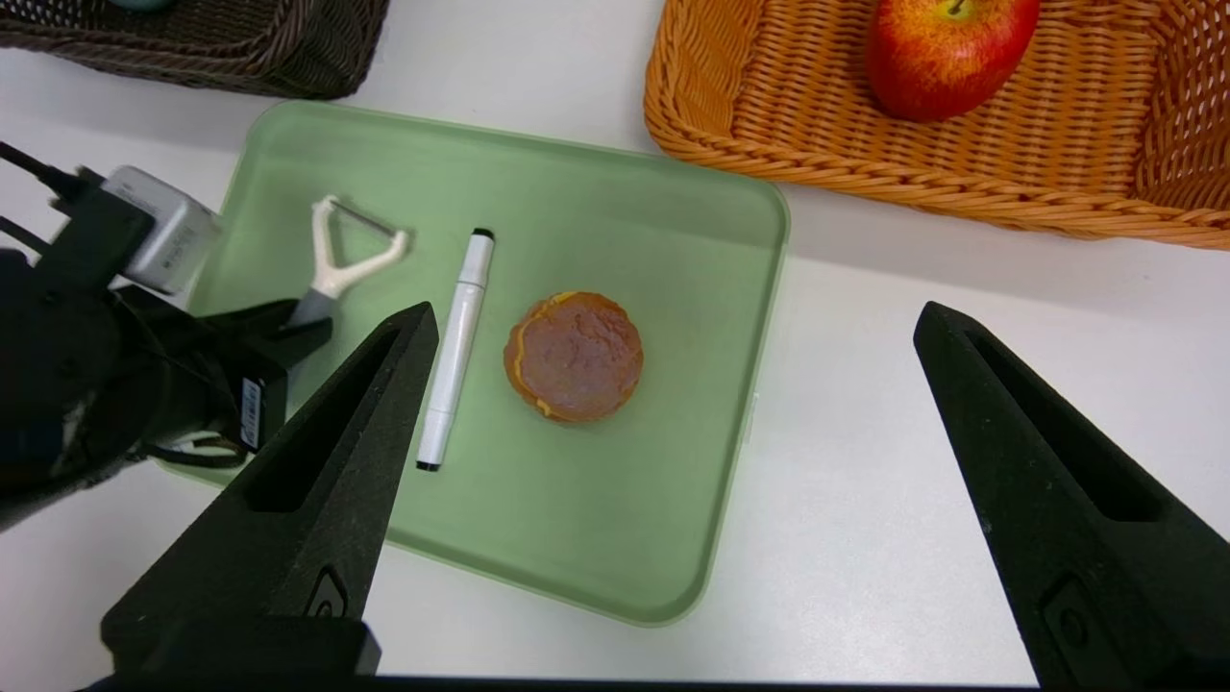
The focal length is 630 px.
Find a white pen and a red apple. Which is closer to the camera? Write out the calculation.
White pen: pixel (472, 282), depth ≈ 39.1 cm
Red apple: pixel (946, 44), depth ≈ 30.1 cm
Depths: 30.1 < 39.1
Closer to the camera: red apple
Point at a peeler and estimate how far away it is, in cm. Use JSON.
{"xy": [334, 277], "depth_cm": 41.7}
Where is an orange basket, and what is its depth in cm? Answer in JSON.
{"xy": [1087, 157], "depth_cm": 34.6}
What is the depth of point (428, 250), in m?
0.416
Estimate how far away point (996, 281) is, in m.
0.355
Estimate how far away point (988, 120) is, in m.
0.358
